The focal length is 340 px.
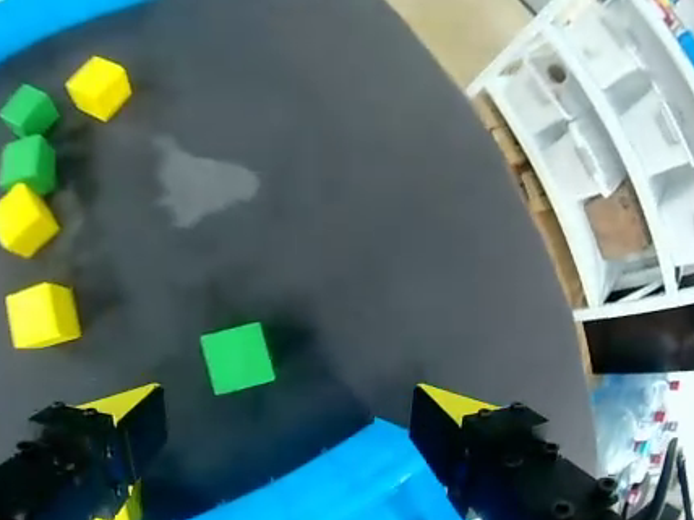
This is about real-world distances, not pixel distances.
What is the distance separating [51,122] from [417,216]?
26.6 cm

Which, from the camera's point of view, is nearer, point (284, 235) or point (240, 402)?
point (240, 402)

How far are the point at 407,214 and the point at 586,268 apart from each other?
1.414 m

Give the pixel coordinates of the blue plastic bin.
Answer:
(338, 519)

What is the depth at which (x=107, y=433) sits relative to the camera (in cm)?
5.4

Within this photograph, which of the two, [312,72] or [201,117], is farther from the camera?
[312,72]

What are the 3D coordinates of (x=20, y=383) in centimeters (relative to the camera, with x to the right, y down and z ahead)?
(-19.3, 7.4, 12.4)

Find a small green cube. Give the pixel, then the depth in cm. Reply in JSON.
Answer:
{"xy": [235, 358], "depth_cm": 14.4}

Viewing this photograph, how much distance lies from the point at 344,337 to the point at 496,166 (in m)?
0.187

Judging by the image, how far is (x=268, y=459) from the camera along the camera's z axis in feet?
0.536

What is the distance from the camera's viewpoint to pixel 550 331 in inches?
9.44

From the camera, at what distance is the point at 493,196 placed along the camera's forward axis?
0.248 m

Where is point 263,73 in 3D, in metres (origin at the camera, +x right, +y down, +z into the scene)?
(-0.056, -0.135, 0.215)

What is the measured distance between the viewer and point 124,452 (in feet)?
0.197

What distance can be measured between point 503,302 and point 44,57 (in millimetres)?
425

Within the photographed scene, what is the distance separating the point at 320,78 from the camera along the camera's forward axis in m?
0.227

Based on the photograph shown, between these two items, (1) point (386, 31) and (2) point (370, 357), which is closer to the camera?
(2) point (370, 357)

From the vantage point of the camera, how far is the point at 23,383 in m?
0.125

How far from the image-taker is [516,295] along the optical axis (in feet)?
0.770
